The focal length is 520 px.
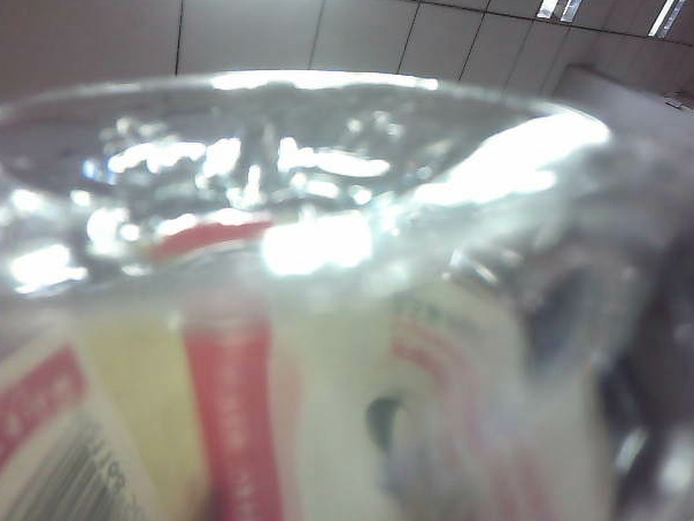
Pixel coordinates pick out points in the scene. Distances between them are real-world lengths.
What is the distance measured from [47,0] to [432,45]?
158.0 cm

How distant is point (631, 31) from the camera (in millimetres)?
3454

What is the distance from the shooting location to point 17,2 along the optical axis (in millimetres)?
1082

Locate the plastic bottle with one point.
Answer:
(330,360)

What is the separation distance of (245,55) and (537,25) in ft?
6.382

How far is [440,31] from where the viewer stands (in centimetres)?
226.6

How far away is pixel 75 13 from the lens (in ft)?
3.842

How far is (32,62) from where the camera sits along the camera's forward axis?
3.754 ft

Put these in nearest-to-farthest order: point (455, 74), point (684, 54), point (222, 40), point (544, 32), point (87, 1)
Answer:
1. point (87, 1)
2. point (222, 40)
3. point (455, 74)
4. point (544, 32)
5. point (684, 54)

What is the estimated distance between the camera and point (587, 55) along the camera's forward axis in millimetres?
3378

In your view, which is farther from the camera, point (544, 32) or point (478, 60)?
point (544, 32)

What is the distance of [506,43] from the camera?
105.46 inches

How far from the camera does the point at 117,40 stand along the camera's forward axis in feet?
4.123

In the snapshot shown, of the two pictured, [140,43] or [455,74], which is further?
[455,74]

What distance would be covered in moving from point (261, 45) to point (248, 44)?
45 mm

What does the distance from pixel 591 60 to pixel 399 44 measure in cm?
201.9

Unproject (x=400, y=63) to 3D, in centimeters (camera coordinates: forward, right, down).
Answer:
(213.0, 21.9, -80.5)

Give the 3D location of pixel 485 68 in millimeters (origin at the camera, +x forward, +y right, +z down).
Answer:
(2664, 712, -987)
